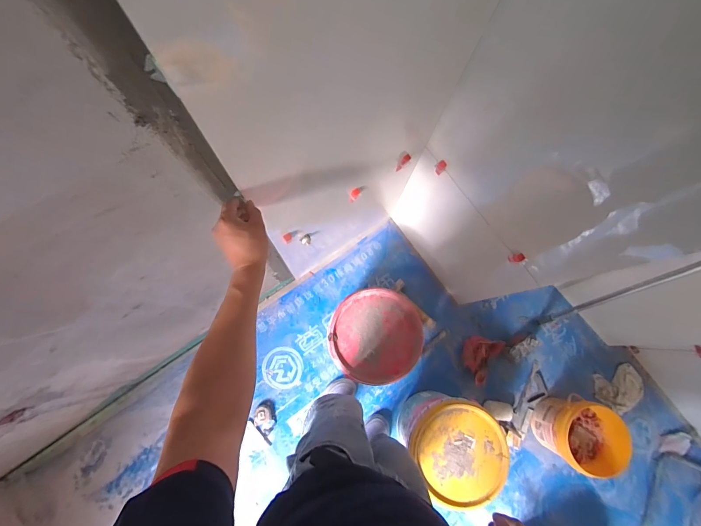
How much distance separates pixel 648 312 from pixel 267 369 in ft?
4.742

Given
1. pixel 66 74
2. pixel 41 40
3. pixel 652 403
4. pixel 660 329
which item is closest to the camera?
pixel 41 40

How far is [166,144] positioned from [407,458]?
839 millimetres

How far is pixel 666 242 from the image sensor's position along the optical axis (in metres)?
1.192

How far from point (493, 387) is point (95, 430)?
4.966 ft

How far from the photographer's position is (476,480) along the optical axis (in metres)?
1.007

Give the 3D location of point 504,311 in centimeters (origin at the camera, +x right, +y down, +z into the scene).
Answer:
(65.0, 20.7, 142.9)

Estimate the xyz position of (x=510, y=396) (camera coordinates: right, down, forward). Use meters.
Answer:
(0.633, 0.532, 1.334)

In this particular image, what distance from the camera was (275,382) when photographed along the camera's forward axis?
4.314 ft

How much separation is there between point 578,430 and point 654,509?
443mm

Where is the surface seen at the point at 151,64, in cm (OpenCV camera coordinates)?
(-17.7, -17.6, 30.2)

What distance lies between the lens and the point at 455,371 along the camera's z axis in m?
1.369

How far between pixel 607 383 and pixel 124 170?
173.9 cm

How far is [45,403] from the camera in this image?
854 millimetres

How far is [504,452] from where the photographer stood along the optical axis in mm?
1027

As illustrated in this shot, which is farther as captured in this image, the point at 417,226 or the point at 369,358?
the point at 417,226

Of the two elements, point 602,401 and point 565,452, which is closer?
point 565,452

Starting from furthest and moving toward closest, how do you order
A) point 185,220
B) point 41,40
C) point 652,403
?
point 652,403 > point 185,220 > point 41,40

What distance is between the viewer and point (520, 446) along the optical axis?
1.317 meters

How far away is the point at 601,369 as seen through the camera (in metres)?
1.392

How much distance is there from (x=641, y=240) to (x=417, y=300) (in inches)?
34.96

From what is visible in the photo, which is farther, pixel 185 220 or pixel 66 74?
pixel 185 220

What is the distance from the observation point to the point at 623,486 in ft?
4.261
